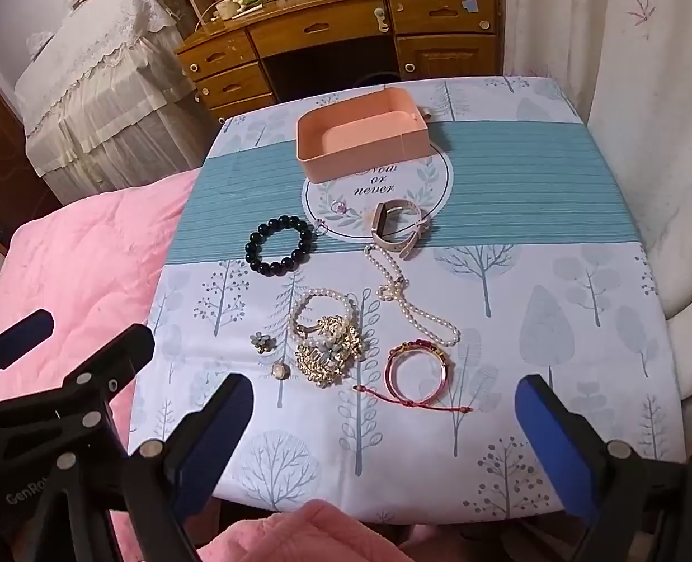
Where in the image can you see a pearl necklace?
(402, 301)

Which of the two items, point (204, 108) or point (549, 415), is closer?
point (549, 415)

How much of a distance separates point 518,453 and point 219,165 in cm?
61.5

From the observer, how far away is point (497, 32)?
2.602 feet

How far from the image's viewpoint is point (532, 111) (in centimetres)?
43.7

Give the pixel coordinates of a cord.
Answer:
(419, 371)

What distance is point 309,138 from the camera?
0.497m

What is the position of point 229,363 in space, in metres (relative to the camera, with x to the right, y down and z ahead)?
(-0.137, 0.095, 0.375)

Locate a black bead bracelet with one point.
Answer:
(279, 245)

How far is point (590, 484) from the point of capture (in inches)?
2.17

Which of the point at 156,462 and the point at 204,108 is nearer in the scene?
the point at 156,462

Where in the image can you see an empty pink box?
(363, 135)

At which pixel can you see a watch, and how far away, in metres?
(397, 225), 0.398 metres

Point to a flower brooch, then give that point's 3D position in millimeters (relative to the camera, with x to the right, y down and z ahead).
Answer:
(263, 343), at (-94, 69, 373)

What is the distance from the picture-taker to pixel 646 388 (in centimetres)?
22.9

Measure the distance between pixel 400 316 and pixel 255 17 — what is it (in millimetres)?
1148

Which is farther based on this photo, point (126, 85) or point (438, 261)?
point (126, 85)

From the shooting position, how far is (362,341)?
1.127 ft

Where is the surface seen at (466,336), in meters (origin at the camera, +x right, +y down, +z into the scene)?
(0.116, 0.054, 0.316)

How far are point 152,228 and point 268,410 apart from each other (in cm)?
62.7

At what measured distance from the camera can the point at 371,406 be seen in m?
0.311

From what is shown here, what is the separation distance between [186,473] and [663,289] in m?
0.434

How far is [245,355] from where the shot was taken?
1.226 ft
